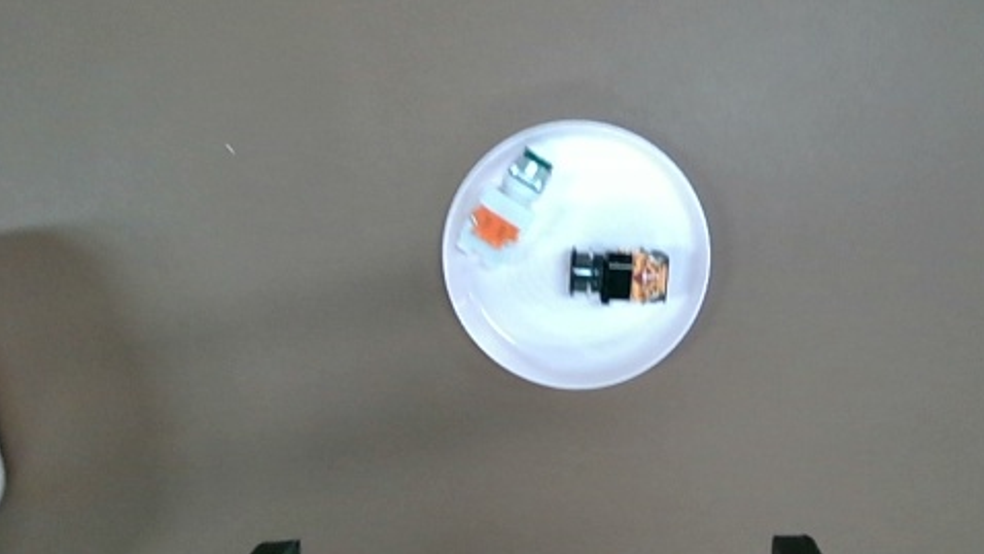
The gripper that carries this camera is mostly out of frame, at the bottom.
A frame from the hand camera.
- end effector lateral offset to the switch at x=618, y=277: right 34 mm
